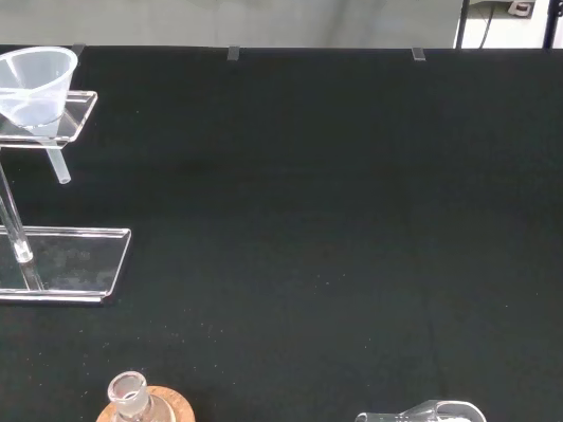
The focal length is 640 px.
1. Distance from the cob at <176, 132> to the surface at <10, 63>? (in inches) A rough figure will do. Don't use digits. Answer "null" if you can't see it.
null
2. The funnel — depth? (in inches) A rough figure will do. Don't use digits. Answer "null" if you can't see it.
twenty-three inches
